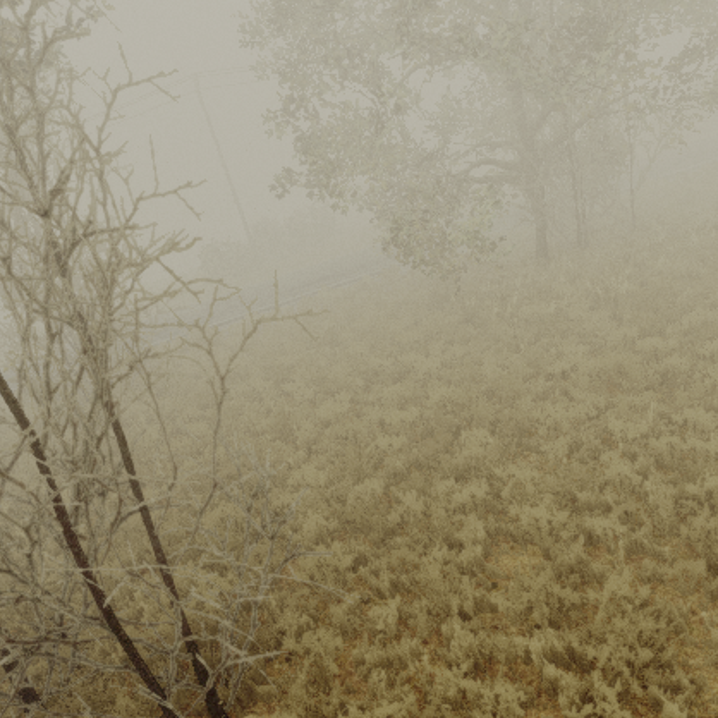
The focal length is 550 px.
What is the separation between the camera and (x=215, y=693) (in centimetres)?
529

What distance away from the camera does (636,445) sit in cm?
742

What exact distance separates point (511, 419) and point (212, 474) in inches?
212

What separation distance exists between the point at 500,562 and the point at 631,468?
208cm

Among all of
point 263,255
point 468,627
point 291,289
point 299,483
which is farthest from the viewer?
point 263,255

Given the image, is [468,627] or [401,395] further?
[401,395]

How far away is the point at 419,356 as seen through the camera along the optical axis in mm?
11959

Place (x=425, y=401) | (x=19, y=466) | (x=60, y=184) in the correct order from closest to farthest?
1. (x=60, y=184)
2. (x=425, y=401)
3. (x=19, y=466)

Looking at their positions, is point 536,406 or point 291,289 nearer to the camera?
point 536,406

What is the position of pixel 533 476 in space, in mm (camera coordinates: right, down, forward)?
(2293, 1560, 7233)

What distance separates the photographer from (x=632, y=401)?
7.82m

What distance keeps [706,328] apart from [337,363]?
7617 mm

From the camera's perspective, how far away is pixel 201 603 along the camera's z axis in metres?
6.95

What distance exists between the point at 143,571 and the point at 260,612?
261 centimetres

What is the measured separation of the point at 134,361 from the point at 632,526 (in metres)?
5.58

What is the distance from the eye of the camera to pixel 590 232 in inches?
707

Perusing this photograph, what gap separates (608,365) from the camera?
9179mm

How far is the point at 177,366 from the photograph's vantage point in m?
17.9

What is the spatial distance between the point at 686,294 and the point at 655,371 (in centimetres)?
369

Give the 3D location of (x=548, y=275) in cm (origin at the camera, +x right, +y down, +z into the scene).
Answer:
(530, -231, 1549)

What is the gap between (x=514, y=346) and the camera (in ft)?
38.1

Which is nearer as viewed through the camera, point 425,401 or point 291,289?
point 425,401

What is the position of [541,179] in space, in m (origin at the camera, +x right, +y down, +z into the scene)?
(5.19, -5.09, 15.82)
